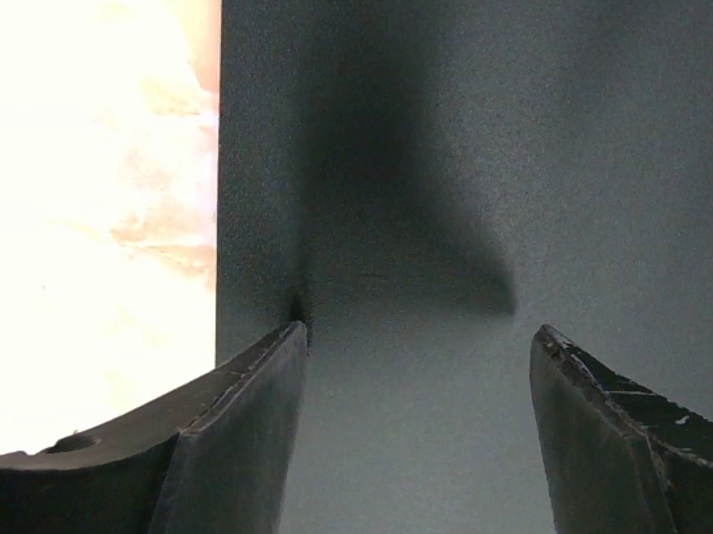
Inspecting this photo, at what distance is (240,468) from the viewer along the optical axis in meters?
0.10

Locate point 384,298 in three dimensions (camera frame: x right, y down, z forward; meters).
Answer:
(0.008, 0.008, 0.153)

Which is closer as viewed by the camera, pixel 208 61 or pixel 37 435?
pixel 208 61

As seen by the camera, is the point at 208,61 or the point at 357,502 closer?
the point at 208,61

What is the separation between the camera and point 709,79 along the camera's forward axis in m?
0.14

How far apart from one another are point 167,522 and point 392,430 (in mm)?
106

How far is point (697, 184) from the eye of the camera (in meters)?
0.15

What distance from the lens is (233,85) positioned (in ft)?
0.42

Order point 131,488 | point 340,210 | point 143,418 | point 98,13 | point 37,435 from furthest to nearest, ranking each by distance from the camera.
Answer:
point 37,435 → point 340,210 → point 98,13 → point 143,418 → point 131,488

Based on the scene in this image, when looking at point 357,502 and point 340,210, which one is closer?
point 340,210

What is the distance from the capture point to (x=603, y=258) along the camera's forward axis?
0.503 feet

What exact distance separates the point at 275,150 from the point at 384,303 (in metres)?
0.05

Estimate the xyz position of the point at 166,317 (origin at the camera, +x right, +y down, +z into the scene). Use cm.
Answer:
(-4.8, 1.3, 15.1)

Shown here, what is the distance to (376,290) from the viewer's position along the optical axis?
15.2 centimetres

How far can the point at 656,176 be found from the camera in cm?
14.4

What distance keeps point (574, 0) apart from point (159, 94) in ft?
0.31

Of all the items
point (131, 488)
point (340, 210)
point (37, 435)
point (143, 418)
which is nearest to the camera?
point (131, 488)

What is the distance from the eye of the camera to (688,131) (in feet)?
0.46

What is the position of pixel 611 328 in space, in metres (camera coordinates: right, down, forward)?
(0.076, 0.018, 0.163)

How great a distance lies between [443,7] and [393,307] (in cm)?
7.5

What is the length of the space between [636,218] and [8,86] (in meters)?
0.15

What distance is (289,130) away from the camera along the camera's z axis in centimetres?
13.4

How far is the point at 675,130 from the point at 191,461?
0.445 feet
